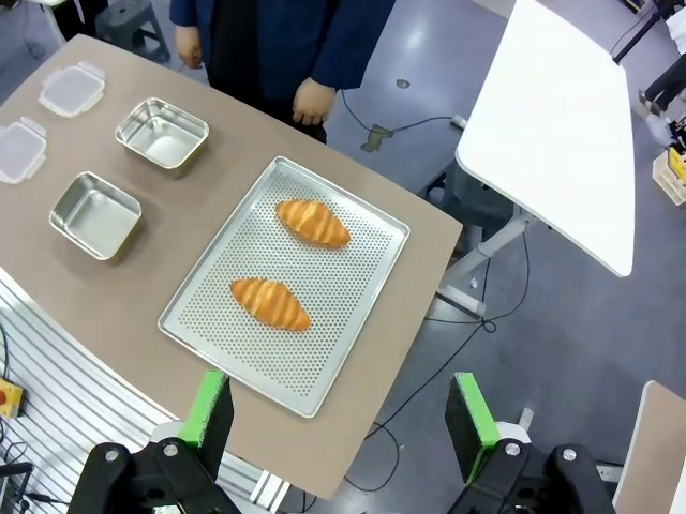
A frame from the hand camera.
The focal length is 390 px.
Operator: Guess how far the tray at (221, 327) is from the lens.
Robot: 63.4 cm
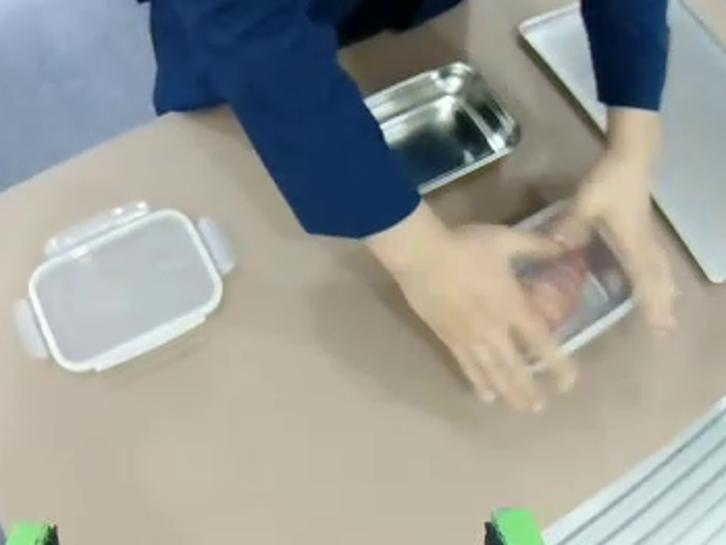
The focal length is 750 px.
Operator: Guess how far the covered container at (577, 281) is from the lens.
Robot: 76.9 cm
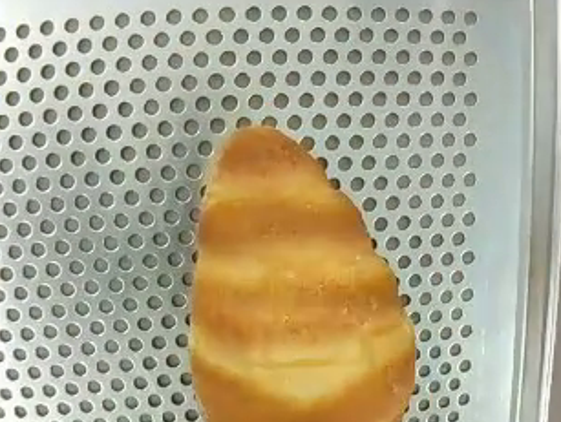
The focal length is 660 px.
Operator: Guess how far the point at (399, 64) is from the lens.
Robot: 21.2 cm
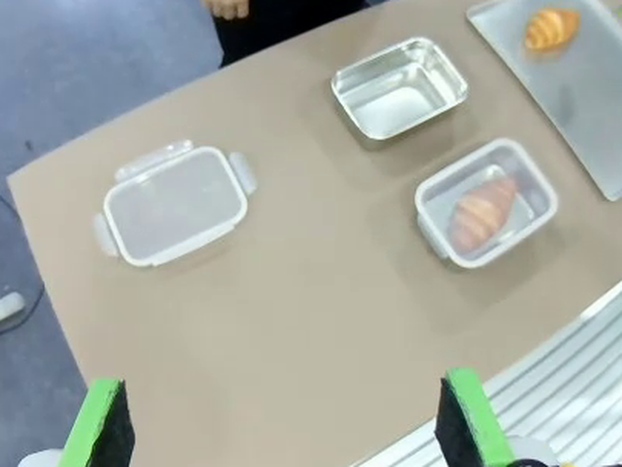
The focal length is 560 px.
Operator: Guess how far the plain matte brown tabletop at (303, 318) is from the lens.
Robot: 72.2 cm
